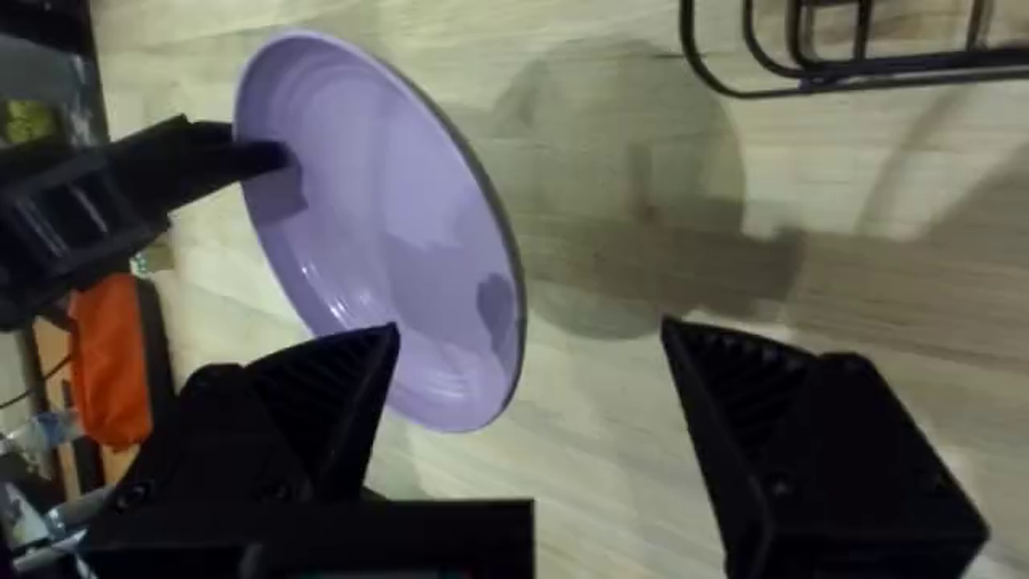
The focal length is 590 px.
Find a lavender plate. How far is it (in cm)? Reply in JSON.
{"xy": [380, 224], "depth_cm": 26.4}
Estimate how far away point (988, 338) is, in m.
0.25
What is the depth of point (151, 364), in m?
0.81
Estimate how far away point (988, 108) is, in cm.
23.9
